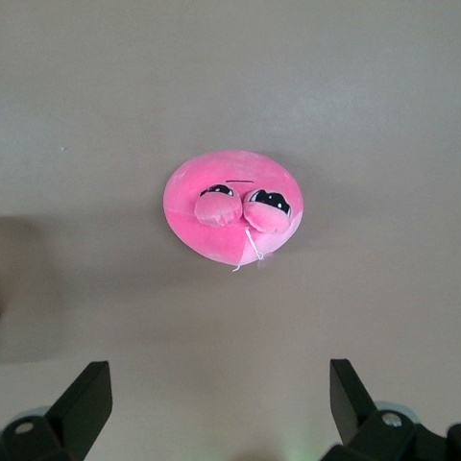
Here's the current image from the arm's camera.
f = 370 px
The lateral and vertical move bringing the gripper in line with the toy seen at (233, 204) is 1 mm to the right and 62 mm up.
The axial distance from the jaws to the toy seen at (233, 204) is 234 mm.
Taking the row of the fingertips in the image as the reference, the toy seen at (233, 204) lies above it.
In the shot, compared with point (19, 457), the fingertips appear higher.
